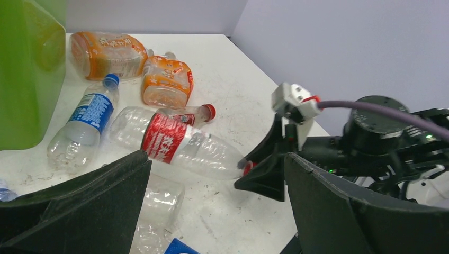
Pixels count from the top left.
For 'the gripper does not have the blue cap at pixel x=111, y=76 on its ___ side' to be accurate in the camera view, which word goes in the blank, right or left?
Right.
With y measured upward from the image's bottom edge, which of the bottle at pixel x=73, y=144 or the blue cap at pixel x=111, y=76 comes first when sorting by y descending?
The blue cap.
